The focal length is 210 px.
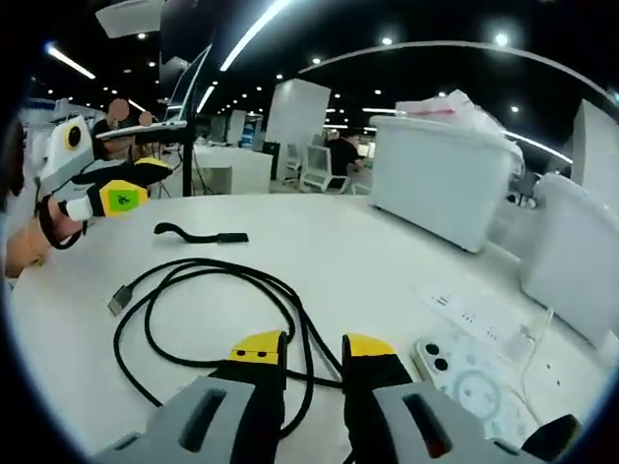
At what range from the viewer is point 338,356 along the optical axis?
0.14 meters

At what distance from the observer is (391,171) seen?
0.53 meters

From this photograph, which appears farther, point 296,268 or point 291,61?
point 291,61

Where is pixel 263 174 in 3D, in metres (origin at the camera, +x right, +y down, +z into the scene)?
(-0.465, -0.575, 1.996)

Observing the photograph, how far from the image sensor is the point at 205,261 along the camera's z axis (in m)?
0.21

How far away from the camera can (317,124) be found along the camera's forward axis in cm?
454.9

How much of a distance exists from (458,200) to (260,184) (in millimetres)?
1887

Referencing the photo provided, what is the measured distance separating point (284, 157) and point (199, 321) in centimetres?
474.8

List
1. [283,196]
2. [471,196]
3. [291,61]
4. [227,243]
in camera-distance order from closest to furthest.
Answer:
[227,243] → [471,196] → [283,196] → [291,61]

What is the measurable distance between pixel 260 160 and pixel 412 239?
1806 mm

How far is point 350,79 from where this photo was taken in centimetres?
370.9

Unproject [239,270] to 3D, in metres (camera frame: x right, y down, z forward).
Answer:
(-0.075, 0.042, 0.213)

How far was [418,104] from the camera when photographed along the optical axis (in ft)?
1.50

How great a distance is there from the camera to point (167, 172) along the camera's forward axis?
17.3 cm

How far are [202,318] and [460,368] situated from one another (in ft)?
0.73

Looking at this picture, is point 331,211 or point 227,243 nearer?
point 227,243

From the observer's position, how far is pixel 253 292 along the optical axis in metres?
0.20

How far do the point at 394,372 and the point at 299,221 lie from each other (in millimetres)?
353

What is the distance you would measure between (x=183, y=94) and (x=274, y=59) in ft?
14.05

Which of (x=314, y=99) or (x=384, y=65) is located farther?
(x=314, y=99)

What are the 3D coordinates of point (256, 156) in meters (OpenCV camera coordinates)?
(-0.521, -0.731, 1.890)

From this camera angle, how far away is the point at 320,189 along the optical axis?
2.74m

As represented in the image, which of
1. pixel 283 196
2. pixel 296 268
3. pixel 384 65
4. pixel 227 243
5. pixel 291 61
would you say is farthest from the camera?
pixel 291 61
